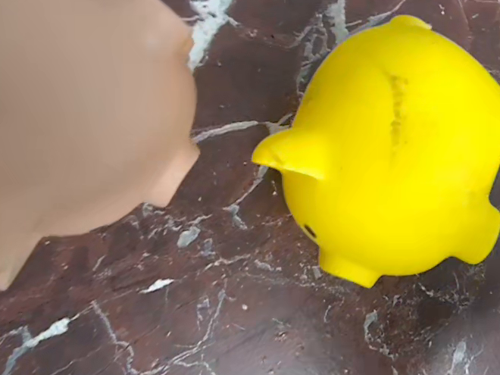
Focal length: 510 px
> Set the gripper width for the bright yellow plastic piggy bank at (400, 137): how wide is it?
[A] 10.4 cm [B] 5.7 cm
A
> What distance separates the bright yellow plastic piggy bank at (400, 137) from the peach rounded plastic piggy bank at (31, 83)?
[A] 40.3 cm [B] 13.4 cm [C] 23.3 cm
B
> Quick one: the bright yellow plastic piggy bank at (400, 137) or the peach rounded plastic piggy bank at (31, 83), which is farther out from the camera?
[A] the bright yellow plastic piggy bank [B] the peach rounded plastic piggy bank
A
